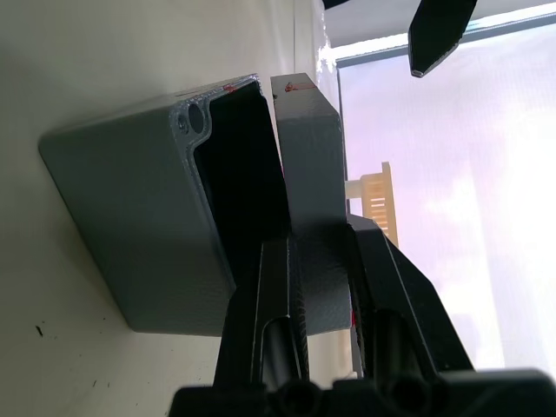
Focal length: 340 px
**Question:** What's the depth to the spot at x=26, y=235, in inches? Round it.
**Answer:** I'd estimate 3 inches.

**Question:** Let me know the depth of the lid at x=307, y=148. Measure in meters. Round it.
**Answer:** About 0.08 meters.

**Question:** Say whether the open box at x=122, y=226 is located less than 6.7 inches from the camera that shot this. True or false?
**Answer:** true

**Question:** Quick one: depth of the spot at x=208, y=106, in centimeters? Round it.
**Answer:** About 9 centimeters from the camera.

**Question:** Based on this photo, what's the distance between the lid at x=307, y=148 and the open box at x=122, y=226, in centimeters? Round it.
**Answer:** Just about 6 centimeters.

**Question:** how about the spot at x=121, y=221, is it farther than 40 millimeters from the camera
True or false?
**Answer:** true

